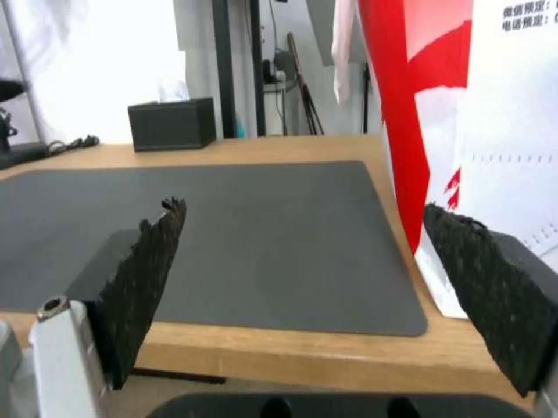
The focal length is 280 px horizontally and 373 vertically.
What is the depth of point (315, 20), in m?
1.841
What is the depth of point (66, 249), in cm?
37.0
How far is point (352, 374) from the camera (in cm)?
21.9
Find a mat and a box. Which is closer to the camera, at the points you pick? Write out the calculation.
Mat: at (250, 233), depth ≈ 37.3 cm
Box: at (172, 122), depth ≈ 75.7 cm
Comparison: 37.3 < 75.7
Answer: mat
